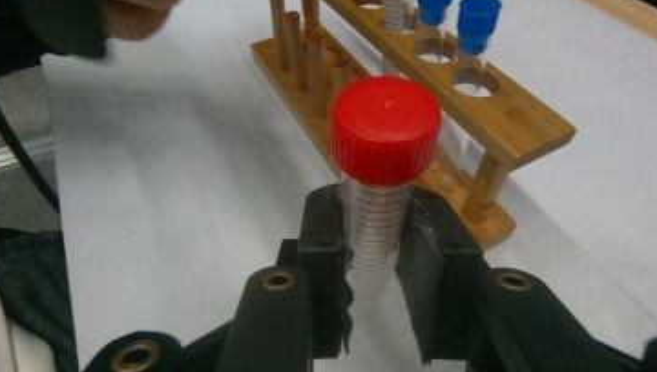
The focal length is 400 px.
1. what is distance of the spot at (376,336) to the camera
Use inches. Round it.
8in
2. How far does the spot at (597,298) lie from the point of view of this shot? Use inches. Round it.
8in
3. Of the two, the spot at (62,192) and the spot at (172,72), which is closest to the camera?
the spot at (62,192)
4. For the spot at (33,132) and the spot at (404,154), which is farther from the camera?
the spot at (33,132)
5. Work out how far the spot at (13,216) is from the camera's viewpoint. Use inches. Round it.
40in
